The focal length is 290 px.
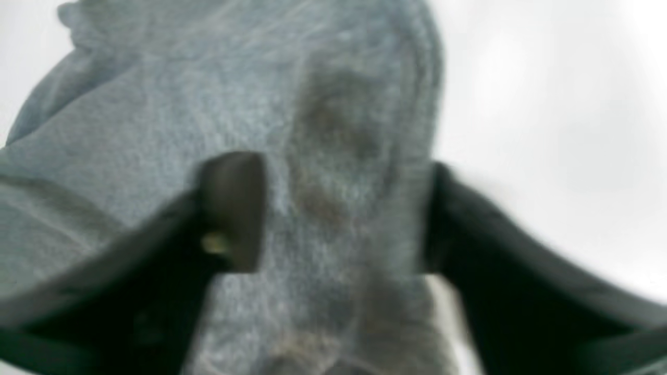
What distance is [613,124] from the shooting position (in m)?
0.088

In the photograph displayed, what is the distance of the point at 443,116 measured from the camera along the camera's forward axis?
0.108 m

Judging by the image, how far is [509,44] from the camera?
0.330 feet

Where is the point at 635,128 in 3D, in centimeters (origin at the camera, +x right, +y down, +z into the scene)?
(9.2, -1.8, 8.6)

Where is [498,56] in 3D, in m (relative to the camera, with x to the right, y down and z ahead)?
(0.059, -0.047, 0.102)

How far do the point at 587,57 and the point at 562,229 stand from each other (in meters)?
0.057

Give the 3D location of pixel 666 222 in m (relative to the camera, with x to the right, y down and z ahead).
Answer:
(0.098, 0.010, 0.083)

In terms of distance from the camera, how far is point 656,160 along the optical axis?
8.4cm

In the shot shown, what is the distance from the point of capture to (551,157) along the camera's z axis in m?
0.095

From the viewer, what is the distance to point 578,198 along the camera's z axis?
0.302 feet

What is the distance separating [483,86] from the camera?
4.10 inches

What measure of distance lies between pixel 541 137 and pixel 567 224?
3.0cm

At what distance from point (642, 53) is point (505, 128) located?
0.042m

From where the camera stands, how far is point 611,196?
88 mm

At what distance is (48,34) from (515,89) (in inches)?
14.55

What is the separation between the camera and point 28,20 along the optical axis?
26.9 cm

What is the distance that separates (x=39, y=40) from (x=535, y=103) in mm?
394
